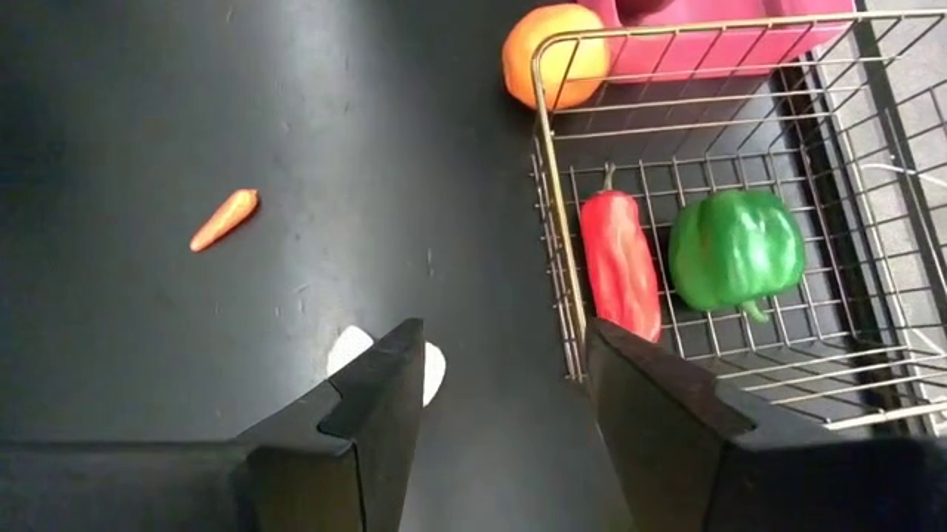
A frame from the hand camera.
Question: Which sideways direction, as seen in the image, moves the gripper away from the red pepper at (x=619, y=263)?
Answer: left

Question: Is the green pepper at (x=737, y=251) situated farther than 50 cm from the tips of the gripper's fingers, straight-line?
Answer: no

Question: Would the gripper's fingertips be short of the red pepper at (x=619, y=263) after a 9 cm push forward?
Answer: yes

